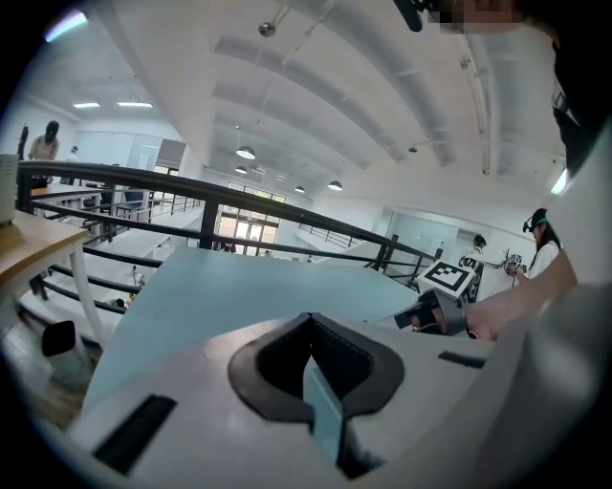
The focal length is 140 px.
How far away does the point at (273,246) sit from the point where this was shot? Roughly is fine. 78 centimeters
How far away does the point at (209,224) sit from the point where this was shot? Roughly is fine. 57 centimeters
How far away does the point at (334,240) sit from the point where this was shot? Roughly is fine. 590 centimeters
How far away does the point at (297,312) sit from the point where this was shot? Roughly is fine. 33 centimeters
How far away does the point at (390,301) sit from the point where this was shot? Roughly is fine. 55 centimeters
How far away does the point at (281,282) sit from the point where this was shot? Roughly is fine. 47 centimeters
